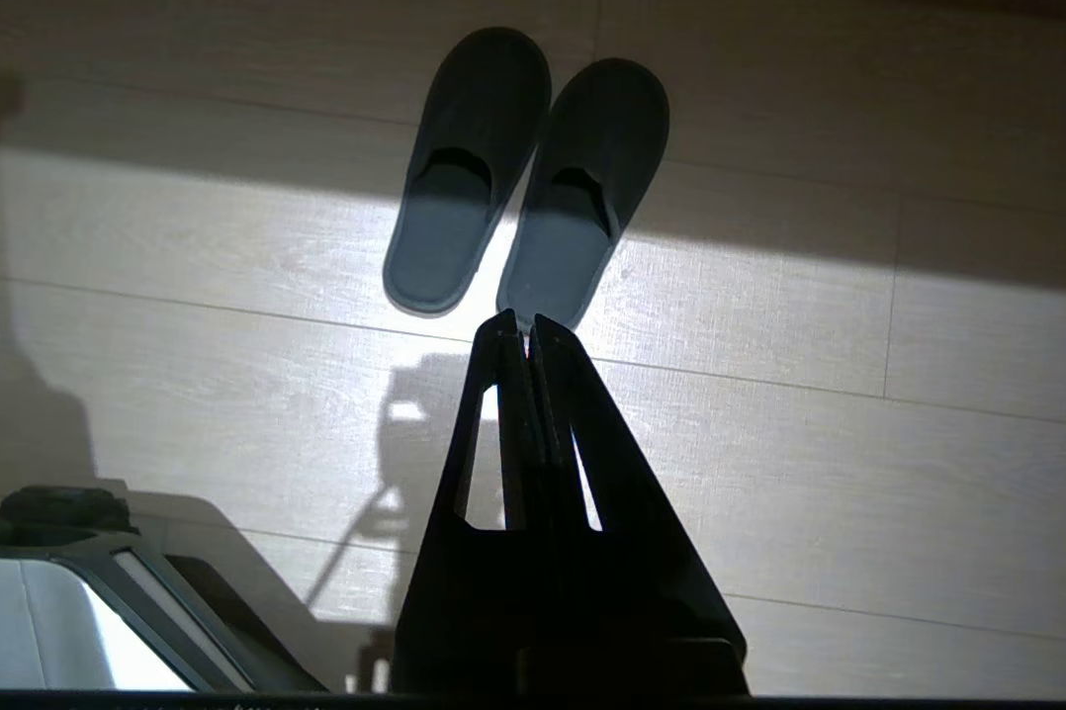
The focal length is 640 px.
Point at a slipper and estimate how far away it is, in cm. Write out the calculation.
Location: (484, 118)
Edges: (413, 156), (514, 185)
Apparent span = √((514 - 413)² + (185 - 156)²) = 105 px
Actual span ≈ 9.6 cm
Depth = focal length × actual span / apparent span = 640 × 9.6 / 105 = 58.5 cm
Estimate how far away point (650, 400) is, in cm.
58.6
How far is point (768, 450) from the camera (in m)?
0.583
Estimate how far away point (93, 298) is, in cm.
58.8
